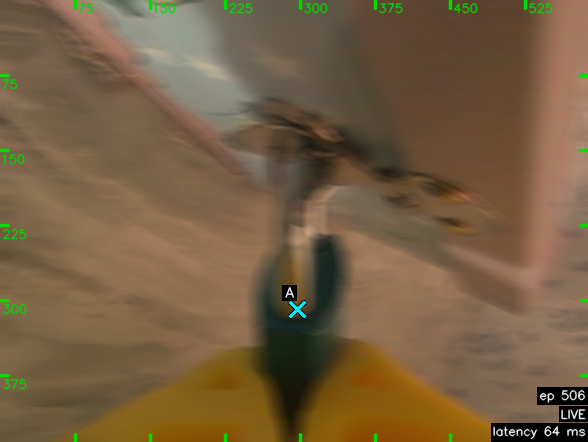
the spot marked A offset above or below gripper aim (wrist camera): up by 2.0cm
